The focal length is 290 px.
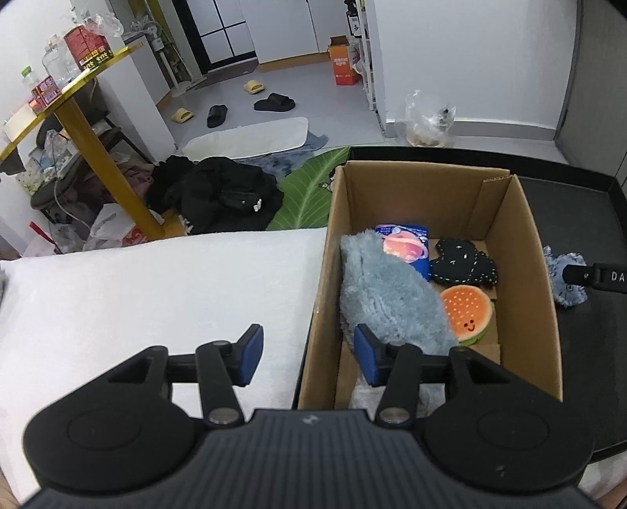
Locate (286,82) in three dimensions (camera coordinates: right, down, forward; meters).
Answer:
(-0.147, -1.165, 1.624)

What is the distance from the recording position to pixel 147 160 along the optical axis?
1170 mm

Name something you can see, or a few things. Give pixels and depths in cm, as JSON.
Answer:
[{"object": "black stitched toy", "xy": [463, 264], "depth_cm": 22.7}, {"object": "orange burger-like plush", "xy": [468, 311], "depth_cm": 19.7}, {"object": "fluffy blue-grey plush", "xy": [388, 290], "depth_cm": 15.8}, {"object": "green leaf mat", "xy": [310, 188], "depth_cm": 100.7}, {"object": "gold-legged table", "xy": [98, 157], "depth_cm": 65.1}, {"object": "white towel", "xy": [157, 290], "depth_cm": 31.4}]

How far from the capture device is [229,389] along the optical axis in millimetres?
72

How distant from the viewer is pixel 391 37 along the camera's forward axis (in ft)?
2.458

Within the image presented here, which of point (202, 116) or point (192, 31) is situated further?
point (192, 31)

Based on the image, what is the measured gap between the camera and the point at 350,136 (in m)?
1.145

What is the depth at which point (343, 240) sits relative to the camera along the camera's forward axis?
20.6 cm

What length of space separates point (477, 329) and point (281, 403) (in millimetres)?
167

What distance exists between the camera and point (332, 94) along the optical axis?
139.8 centimetres

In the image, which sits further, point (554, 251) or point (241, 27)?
point (241, 27)

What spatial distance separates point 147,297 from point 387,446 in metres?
0.337

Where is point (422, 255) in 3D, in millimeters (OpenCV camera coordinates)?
(97, -6, 237)

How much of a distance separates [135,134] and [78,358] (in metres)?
1.185

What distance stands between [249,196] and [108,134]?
71.9 centimetres

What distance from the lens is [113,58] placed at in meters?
0.405

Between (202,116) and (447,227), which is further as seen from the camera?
(202,116)

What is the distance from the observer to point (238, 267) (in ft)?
1.013
